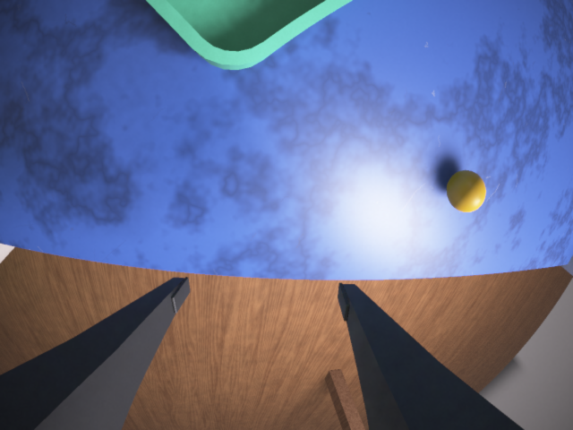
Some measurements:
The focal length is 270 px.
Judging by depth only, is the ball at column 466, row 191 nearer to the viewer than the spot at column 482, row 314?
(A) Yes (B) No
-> (A)
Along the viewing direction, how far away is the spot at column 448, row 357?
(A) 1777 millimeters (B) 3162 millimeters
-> (A)
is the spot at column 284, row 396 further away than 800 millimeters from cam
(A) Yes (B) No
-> (A)
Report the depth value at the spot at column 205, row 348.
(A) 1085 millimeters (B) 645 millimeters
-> (A)
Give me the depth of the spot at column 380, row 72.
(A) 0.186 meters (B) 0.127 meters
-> (B)
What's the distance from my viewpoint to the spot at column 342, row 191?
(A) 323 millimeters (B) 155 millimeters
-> (B)
